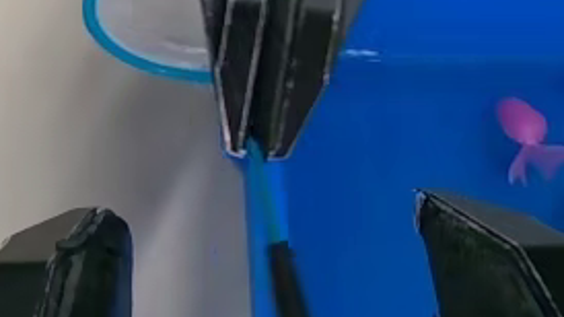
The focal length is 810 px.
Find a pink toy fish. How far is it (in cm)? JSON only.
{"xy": [521, 122], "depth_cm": 31.8}
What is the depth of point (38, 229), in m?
0.085
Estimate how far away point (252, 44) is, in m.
0.145
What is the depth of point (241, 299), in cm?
28.8
